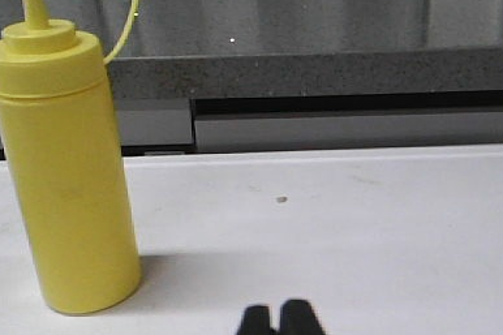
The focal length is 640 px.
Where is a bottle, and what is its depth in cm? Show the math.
Pixel: (47, 68)
Endpoints: (5, 153), (117, 128)
Span in the image = sqrt((117 - 5)^2 + (153 - 128)^2) = 115 px
Physical span: about 6.0 cm
Depth = focal length * physical span / span in the image = 640 * 6.0 / 115 = 33.4 cm
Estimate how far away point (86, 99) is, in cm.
34.1
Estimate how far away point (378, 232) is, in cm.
47.5
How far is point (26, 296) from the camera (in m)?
0.421
